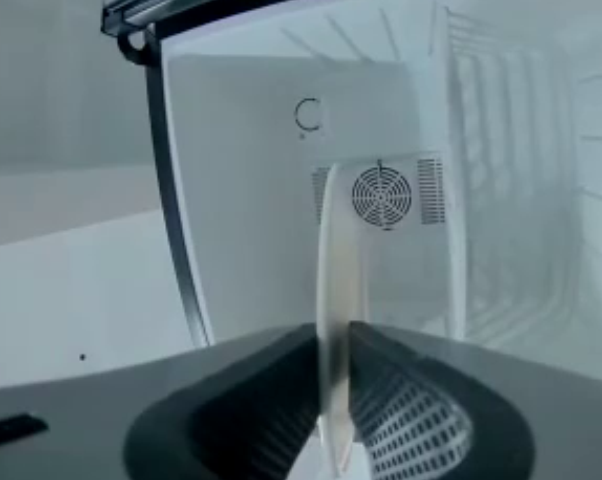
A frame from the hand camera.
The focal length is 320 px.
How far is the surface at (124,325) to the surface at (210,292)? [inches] 116.6
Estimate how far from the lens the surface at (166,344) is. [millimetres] 3183
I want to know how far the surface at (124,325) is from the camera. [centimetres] 275.1
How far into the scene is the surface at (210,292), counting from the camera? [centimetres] 30.7
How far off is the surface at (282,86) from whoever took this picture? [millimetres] 390
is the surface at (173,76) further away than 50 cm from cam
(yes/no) No.
